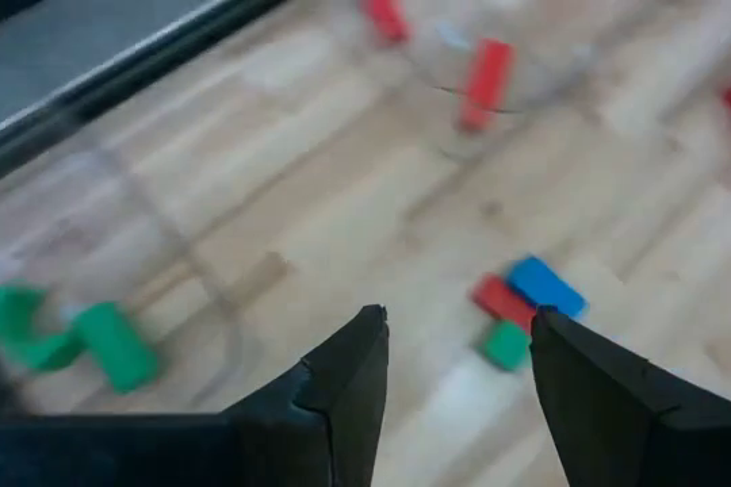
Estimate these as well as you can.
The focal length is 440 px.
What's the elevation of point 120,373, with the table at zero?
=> Approximately 31 mm.
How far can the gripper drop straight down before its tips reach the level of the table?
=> Approximately 250 mm.
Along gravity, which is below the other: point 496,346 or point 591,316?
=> Point 591,316.
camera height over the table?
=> Approximately 359 mm.
